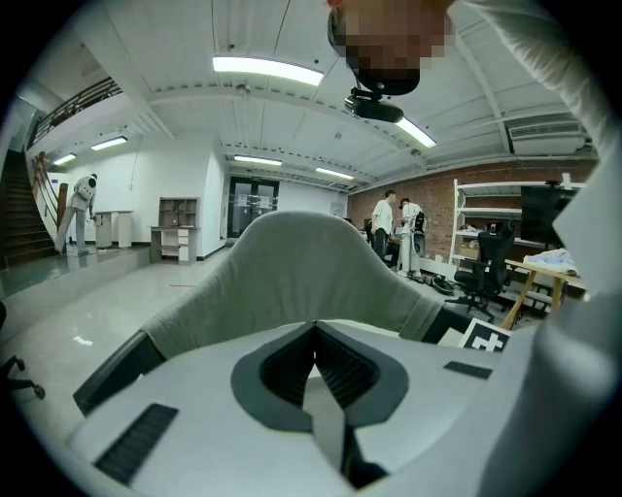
What's the depth to the spot at pixel <197, 137>? (Unit: cm) Tell me briefly.
Close to 221 centimeters.

How far does the spot at pixel <252, 244> lie from the point of view of this shot? (Unit: cm) Tell me briefly.
Depth: 28 centimeters.

distance the spot at pixel <245, 247> and the spot at pixel <215, 262>
(Unit: cm) Tell me briefly.
~308 centimeters

Is the spot at pixel <183, 213> nearer the camera than the spot at pixel <268, 248>, or is it the reverse? Answer in a sentence.
The spot at pixel <268, 248> is in front.

Distance to the spot at pixel <191, 208> exceeds distance to the spot at pixel <245, 247> by how much? (Unit: cm) Tell me briefly.
213 centimeters farther.

Could you estimate how far the spot at pixel <215, 262> is from the camera? (Unit: cm) Tell me briefly.
Looks like 271 centimeters.

